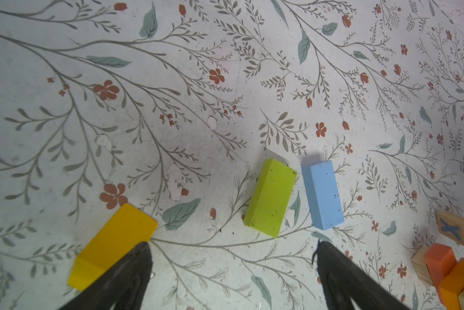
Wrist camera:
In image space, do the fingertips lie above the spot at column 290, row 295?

yep

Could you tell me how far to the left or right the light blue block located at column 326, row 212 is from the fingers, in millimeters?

92 millimeters to the right

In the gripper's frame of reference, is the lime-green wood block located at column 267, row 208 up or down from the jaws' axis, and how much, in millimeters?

24 millimeters down

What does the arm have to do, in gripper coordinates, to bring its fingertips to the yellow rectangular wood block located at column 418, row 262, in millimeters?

231 millimeters to the right, 128 millimeters down and 75 millimeters forward

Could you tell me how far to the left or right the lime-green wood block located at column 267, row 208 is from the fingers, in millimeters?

29 millimeters to the right

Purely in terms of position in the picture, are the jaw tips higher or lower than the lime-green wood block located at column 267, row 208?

lower

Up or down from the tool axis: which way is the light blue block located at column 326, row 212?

down

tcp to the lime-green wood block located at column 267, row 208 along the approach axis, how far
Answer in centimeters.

5.6 centimeters

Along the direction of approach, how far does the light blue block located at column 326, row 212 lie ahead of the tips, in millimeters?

69 millimeters

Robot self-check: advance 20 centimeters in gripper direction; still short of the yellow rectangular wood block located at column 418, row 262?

nope

